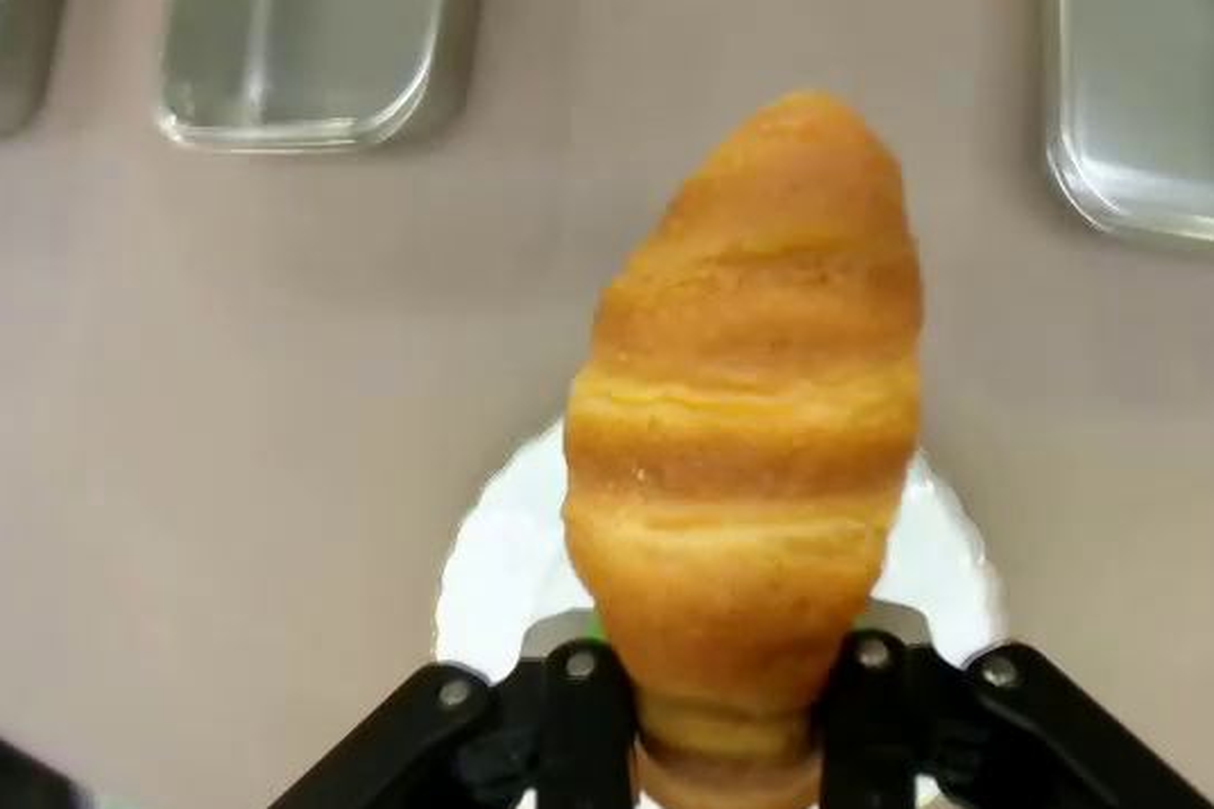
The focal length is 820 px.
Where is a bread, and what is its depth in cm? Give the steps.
Position in the image: (741, 402)
Opposite edges: (567, 411), (897, 503)
Apparent size = sqrt((897 - 567)^2 + (503 - 411)^2) = 343 px
Actual size: about 4.7 cm
Distance = focal length * actual size / apparent size = 820 * 4.7 / 343 = 11.2 cm
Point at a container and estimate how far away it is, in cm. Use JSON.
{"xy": [1194, 73], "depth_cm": 27.4}
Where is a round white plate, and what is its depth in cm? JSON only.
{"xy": [510, 578], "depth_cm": 30.7}
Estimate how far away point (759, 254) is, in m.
0.10
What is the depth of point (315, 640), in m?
0.33
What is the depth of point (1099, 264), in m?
0.29
